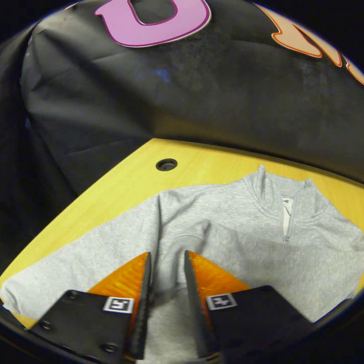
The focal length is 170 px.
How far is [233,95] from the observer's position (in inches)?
11.81

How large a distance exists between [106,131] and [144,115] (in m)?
0.141

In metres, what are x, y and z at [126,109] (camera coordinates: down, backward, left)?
(-0.252, -0.422, 0.162)

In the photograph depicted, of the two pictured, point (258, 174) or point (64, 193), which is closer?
point (258, 174)

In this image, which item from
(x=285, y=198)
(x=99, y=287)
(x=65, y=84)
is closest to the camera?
(x=99, y=287)

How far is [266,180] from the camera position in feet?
0.972

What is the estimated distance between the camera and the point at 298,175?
32.7 cm

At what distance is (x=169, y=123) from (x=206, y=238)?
0.366 m

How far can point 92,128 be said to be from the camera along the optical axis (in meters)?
0.449

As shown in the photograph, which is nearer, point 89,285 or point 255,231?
point 89,285

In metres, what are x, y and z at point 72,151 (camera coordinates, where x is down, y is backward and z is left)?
(-0.135, -0.502, 0.413)

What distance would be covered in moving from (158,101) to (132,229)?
1.184 ft

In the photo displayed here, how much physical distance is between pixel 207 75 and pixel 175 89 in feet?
0.303

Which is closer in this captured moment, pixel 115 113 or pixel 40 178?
pixel 115 113

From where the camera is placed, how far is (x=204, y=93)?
324 millimetres

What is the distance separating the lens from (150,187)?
0.350 metres

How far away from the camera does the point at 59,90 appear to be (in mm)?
320

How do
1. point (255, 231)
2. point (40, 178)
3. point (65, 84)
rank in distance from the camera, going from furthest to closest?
1. point (40, 178)
2. point (65, 84)
3. point (255, 231)

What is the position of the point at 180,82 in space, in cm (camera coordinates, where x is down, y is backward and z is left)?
(-26.9, -31.6, -0.3)

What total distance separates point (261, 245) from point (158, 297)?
0.527 ft

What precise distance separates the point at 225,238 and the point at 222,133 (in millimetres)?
300

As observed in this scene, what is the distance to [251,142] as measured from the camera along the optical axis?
0.378 metres

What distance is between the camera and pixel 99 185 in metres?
0.370
